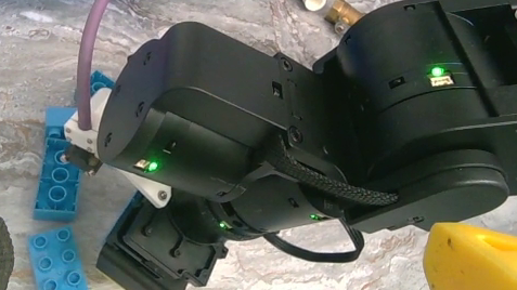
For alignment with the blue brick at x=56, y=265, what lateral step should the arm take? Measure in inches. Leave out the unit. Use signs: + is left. 4.4
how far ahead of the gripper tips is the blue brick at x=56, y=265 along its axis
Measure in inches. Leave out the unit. 5.8
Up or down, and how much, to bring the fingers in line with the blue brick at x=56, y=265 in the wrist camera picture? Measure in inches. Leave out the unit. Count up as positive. -6.8
